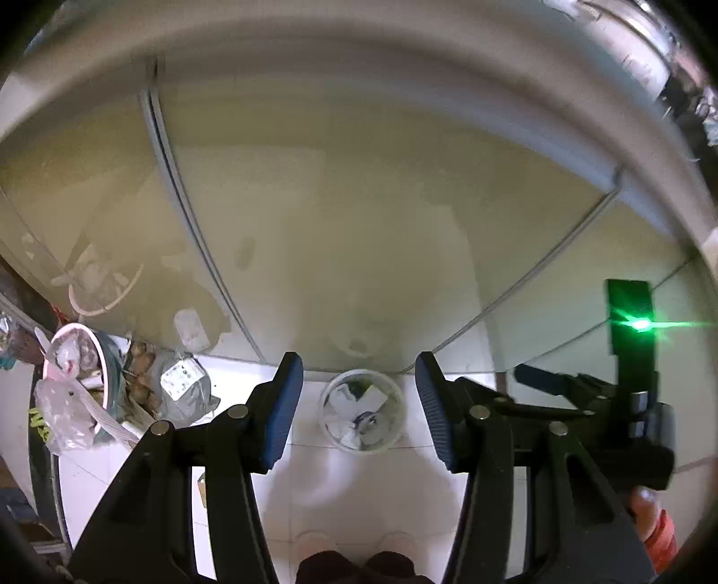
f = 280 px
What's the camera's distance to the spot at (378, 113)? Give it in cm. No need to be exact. 13 cm
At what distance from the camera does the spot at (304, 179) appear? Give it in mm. 174 mm
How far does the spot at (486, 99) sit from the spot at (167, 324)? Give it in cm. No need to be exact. 59 cm
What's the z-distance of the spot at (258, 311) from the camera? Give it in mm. 375 mm
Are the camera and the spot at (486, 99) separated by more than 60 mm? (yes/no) yes
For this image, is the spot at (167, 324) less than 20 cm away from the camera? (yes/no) no
